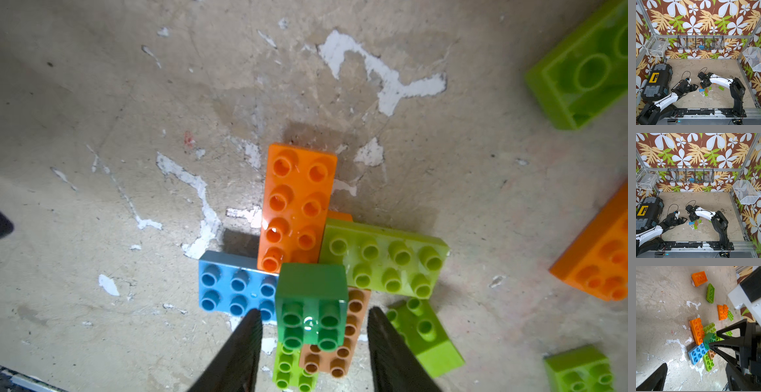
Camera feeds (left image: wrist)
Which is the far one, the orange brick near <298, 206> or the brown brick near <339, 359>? the brown brick
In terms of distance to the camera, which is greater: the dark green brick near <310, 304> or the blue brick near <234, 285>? the blue brick
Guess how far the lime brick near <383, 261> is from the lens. 0.113 m
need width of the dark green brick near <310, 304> 0.031 m
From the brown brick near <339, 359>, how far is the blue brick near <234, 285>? 0.078 m
